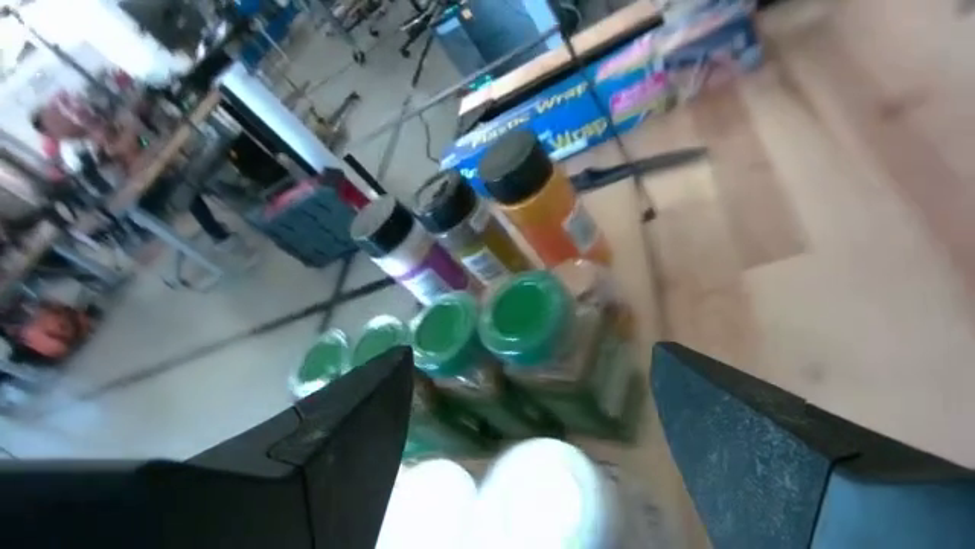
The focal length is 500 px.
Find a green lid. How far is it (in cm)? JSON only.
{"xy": [526, 317], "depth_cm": 21.5}
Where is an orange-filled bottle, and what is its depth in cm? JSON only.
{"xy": [529, 188], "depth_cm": 29.9}
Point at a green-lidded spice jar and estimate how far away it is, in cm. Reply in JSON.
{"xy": [451, 356], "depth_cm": 22.7}
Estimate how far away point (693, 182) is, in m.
0.417
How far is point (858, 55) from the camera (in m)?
0.399
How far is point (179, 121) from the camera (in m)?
3.457
